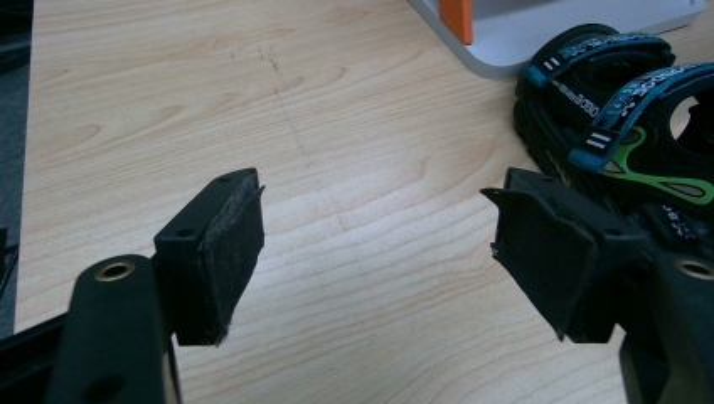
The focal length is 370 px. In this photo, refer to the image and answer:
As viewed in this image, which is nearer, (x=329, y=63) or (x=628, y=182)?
(x=628, y=182)

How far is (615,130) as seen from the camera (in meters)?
0.17

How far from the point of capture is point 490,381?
0.16 m

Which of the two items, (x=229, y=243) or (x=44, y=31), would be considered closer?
(x=229, y=243)

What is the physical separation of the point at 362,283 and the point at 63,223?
16.2 cm

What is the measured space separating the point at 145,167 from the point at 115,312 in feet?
0.59

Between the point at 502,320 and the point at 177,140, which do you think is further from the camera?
the point at 177,140

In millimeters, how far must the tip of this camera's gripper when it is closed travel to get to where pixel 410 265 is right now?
94

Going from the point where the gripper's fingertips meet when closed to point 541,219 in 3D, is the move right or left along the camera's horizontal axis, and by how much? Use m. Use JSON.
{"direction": "right", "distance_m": 0.039}

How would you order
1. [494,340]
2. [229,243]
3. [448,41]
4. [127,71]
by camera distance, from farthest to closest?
[448,41] → [127,71] → [494,340] → [229,243]

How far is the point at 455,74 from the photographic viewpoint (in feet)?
0.89

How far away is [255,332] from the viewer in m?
0.17

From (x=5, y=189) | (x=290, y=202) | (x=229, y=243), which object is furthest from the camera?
(x=5, y=189)

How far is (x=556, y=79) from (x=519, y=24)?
0.359 feet

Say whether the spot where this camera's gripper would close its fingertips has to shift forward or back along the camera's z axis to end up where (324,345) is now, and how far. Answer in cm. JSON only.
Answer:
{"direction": "forward", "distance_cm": 5.9}

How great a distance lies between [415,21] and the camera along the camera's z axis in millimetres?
306

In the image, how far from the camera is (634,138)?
0.564ft

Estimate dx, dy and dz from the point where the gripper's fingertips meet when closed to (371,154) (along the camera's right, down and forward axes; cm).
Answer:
(0.4, -2.5, 12.0)

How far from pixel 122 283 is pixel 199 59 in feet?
0.80

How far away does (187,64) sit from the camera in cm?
26.3

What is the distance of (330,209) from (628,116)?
0.15m

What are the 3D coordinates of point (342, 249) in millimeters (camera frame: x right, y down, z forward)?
(-8, 25, 193)

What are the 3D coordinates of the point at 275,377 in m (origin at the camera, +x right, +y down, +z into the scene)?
(-0.036, 0.077, 0.159)

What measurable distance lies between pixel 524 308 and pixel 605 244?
0.406ft

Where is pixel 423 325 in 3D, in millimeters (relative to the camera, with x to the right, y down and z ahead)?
(32, 59, 174)

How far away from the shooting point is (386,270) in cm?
18.8

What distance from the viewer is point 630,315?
0.07 metres
